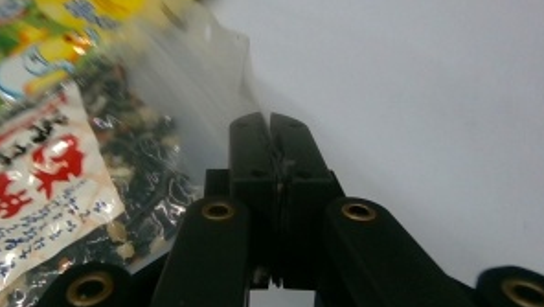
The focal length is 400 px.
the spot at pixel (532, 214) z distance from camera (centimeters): 22.7
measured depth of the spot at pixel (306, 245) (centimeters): 8.4
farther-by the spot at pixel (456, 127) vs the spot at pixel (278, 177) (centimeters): 16.8
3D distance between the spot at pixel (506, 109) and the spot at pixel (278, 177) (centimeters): 22.6
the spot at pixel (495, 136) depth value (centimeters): 25.0
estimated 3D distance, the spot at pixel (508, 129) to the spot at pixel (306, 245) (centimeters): 21.6
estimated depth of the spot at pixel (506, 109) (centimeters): 25.9
